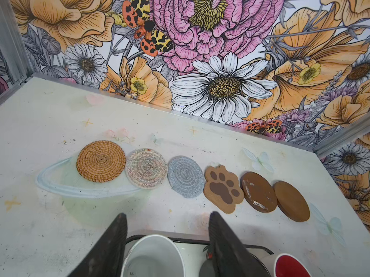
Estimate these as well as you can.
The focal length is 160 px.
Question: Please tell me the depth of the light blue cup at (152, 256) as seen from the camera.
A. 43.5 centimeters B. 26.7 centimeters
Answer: B. 26.7 centimeters

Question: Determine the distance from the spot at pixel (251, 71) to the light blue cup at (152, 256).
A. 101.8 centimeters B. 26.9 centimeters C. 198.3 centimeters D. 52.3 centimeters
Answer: D. 52.3 centimeters

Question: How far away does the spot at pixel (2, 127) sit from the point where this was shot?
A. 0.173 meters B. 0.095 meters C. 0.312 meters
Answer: C. 0.312 meters

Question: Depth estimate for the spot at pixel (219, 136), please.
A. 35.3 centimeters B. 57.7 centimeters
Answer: B. 57.7 centimeters

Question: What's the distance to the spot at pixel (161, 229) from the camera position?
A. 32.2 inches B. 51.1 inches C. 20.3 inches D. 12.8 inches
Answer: D. 12.8 inches

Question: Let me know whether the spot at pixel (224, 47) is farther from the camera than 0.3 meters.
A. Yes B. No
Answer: A. Yes

